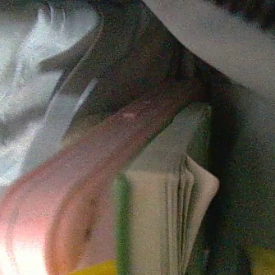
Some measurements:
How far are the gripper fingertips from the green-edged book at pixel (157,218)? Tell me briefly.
Straight-line range from the fingertips to the green-edged book at pixel (157,218): 3.0 centimetres.
